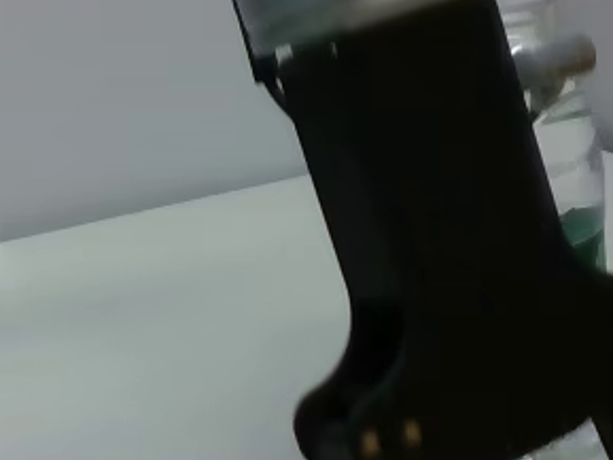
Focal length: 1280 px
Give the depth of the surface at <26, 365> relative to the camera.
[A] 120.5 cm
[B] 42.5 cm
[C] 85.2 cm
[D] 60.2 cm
D
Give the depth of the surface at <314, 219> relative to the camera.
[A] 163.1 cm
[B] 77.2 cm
B
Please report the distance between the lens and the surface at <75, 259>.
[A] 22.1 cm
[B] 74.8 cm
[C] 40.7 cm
B
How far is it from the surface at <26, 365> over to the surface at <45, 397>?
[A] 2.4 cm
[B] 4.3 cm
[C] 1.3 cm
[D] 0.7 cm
B
